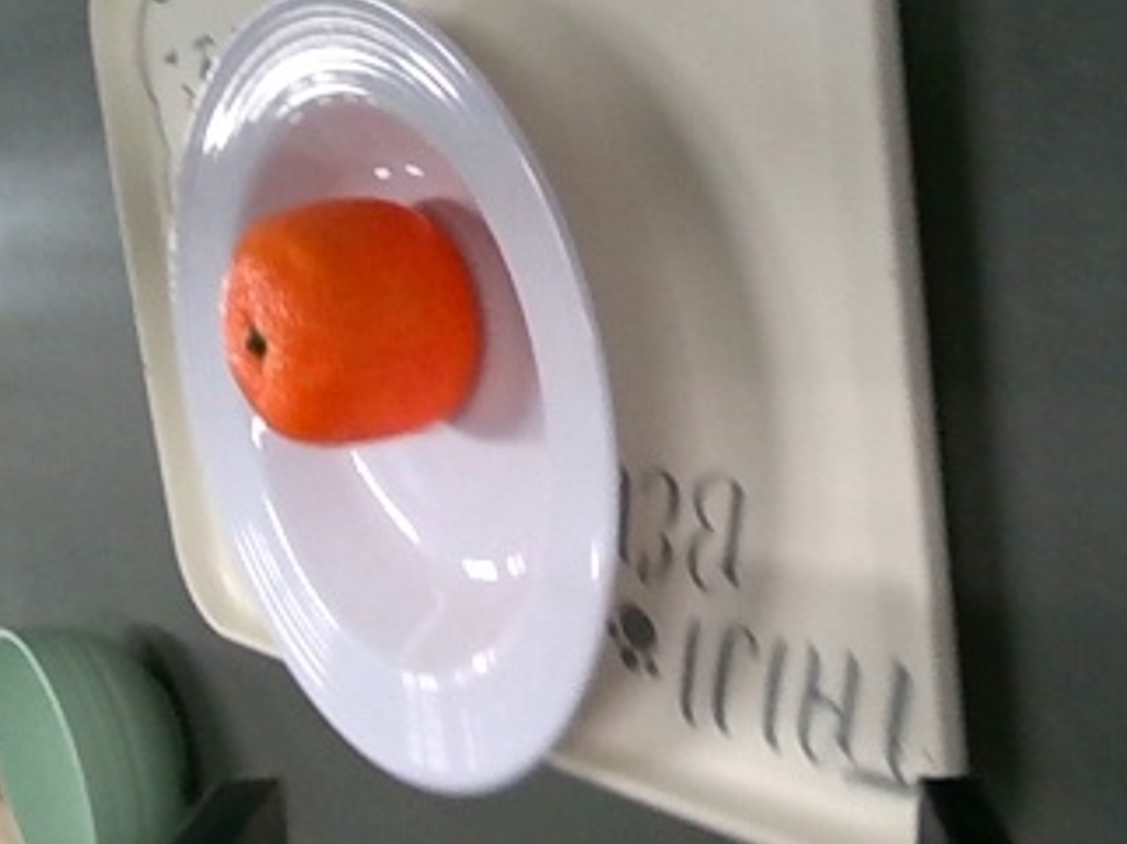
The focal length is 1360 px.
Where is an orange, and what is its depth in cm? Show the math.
Location: (351, 309)
Edges: (225, 322), (481, 322)
Apparent span = 481 - 225 = 256 px
True span ≈ 6.7 cm
Depth = focal length · true span / apparent span = 1360 · 6.7 / 256 = 35.6 cm
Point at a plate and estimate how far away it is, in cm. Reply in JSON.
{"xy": [428, 572], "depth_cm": 40.8}
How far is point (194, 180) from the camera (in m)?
0.434
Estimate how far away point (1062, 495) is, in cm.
25.2
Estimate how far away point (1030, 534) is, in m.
0.258
